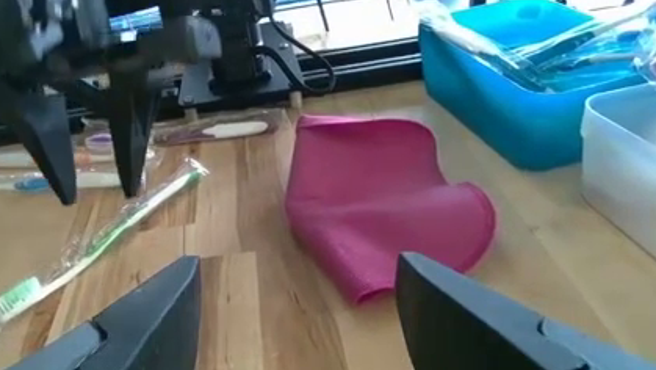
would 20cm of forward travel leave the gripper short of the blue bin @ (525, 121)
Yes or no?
yes
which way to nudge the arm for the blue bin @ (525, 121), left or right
right
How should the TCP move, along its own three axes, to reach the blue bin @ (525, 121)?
right 17.4cm / down 2.7cm / forward 25.1cm
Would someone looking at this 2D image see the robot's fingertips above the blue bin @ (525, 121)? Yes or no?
no
